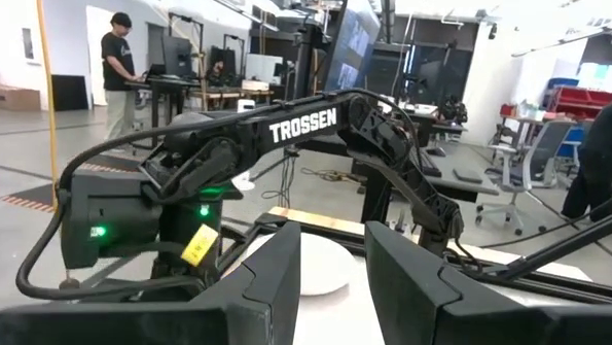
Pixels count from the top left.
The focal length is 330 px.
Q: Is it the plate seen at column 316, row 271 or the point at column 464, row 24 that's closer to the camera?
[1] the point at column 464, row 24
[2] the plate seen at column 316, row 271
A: [2]
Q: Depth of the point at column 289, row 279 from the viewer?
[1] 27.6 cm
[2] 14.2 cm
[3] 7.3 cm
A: [3]
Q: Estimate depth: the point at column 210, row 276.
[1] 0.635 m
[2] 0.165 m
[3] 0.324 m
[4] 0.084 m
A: [3]
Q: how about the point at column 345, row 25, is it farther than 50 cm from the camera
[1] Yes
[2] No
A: [1]
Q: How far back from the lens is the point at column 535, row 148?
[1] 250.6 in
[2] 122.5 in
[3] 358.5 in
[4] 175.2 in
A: [2]
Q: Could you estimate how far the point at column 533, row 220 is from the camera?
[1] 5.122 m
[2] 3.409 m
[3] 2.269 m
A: [2]
